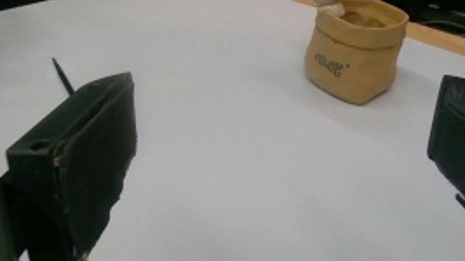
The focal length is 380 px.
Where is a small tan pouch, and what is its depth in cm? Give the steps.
Pixel: (354, 47)
Endpoints: (311, 38), (396, 59)
Span in pixels = sqrt((396 - 311)^2 + (59 - 38)^2) = 88 px
Actual span: about 7.6 cm
Depth = focal length * actual span / span in pixels = 380 * 7.6 / 88 = 32.8 cm
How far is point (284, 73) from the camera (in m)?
0.391
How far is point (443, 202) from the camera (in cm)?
25.0
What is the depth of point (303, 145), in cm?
30.0
